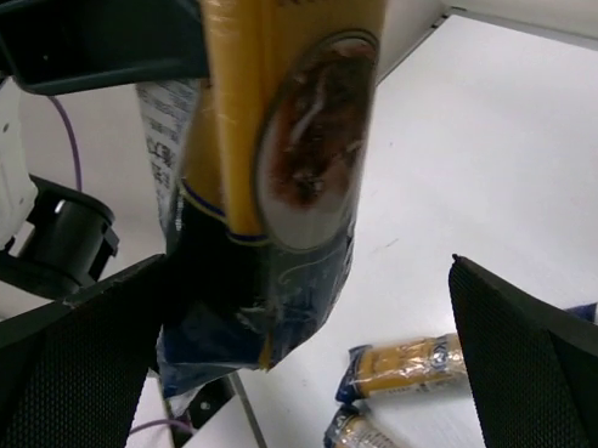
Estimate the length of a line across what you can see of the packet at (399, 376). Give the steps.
Actual size ≈ 5.0 cm
Edge pixels: (395, 347), (402, 393)
Size in pixels = √((402 − 395)² + (393 − 347)²) = 47 px
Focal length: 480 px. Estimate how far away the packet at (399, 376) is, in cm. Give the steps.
Distance = focal length × actual size / size in pixels = 480 × 5.0 / 47 = 51.1 cm
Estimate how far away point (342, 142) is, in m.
0.108
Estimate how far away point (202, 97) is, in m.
0.108
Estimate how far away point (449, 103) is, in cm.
79.0
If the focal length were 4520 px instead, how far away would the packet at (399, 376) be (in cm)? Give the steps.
Distance = focal length × actual size / size in pixels = 4520 × 5.0 / 47 = 480.9 cm
